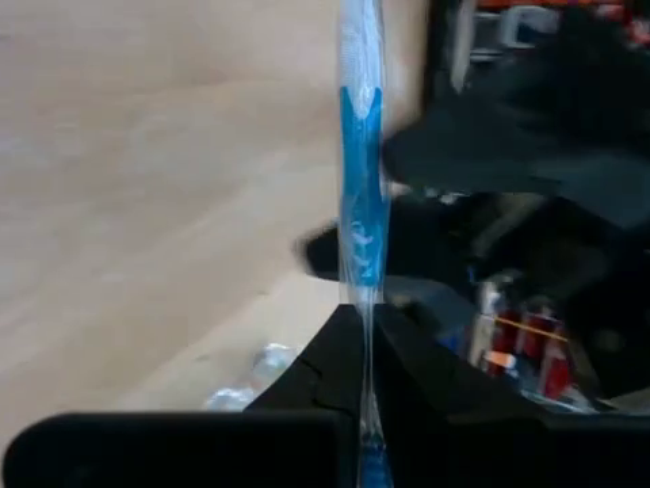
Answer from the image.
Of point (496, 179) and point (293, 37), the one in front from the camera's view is point (496, 179).
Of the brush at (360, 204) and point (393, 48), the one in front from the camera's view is the brush at (360, 204).
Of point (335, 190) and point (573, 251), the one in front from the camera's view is point (573, 251).
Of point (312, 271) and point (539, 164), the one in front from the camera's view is point (539, 164).
